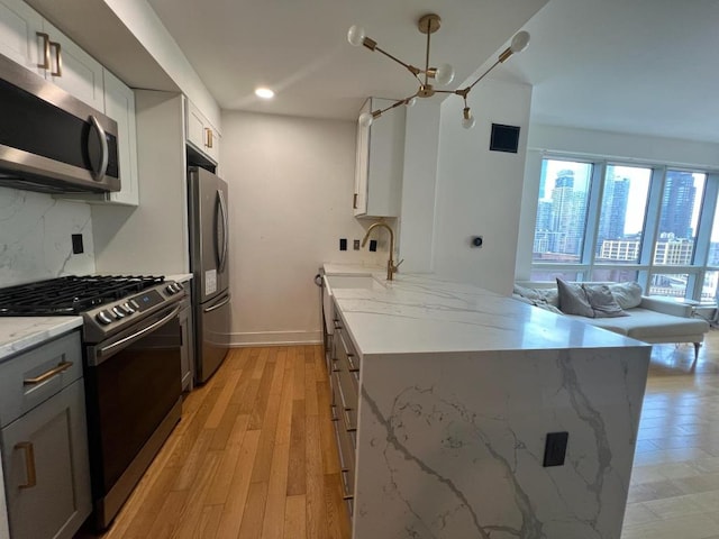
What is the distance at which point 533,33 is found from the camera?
2178mm

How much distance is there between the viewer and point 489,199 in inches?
125

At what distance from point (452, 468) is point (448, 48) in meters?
2.27

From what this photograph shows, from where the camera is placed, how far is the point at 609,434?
46.3 inches

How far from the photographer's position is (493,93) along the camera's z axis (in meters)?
3.04

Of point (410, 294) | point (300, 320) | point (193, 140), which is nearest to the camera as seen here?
point (410, 294)

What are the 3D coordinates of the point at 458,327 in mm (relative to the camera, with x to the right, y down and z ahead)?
(395, 230, 1262)

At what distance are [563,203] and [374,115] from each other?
3703 millimetres

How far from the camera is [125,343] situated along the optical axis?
54.3 inches

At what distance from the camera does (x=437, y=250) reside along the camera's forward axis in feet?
10.4

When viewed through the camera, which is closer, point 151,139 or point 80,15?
point 80,15

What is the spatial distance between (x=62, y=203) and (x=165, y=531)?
6.15 ft

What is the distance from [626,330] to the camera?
10.7 ft

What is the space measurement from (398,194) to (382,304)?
5.27ft

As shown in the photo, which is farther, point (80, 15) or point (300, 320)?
point (300, 320)

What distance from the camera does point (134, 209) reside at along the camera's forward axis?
223 centimetres

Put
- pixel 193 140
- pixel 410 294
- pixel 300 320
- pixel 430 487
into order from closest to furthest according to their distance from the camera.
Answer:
1. pixel 430 487
2. pixel 410 294
3. pixel 193 140
4. pixel 300 320

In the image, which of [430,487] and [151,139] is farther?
[151,139]

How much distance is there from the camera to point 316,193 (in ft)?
11.3

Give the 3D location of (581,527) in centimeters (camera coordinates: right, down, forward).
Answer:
(85, 98, 121)

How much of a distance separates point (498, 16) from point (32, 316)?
8.20 ft

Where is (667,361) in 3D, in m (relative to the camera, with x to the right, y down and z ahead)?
(3.46, 1.03, 3.56)

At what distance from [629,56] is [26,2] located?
12.1ft
